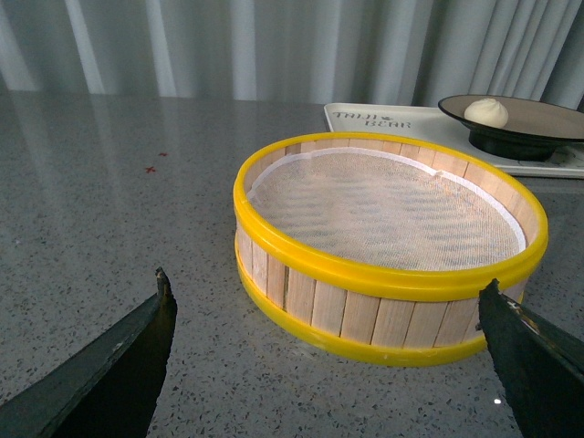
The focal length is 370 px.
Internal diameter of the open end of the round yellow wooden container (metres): 0.211m
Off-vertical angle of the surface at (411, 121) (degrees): 87°
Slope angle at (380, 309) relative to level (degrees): 90°
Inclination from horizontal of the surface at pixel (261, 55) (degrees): 87°
